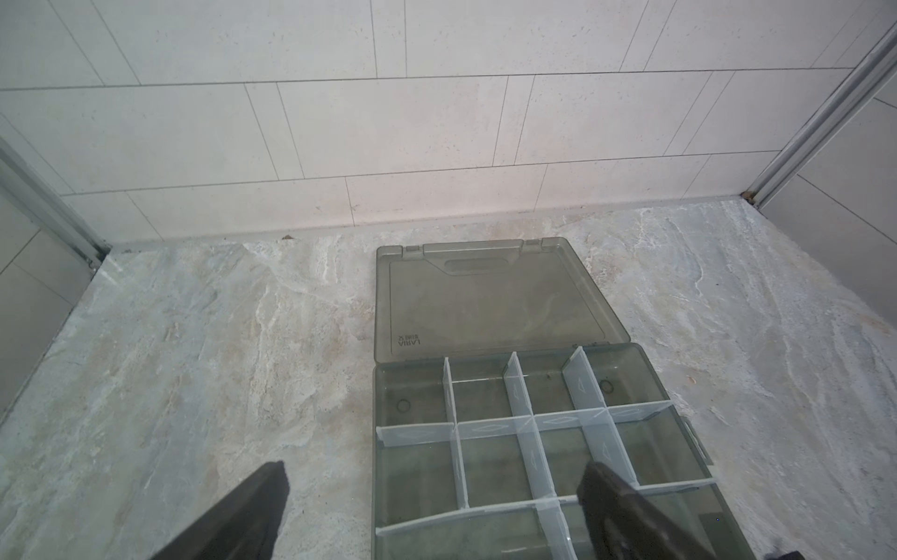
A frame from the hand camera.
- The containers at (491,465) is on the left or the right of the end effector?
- right
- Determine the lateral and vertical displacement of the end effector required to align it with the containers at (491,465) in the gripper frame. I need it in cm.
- 5.6 centimeters to the right, then 19.9 centimeters down
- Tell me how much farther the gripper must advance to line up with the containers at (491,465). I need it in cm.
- 14.6 centimeters
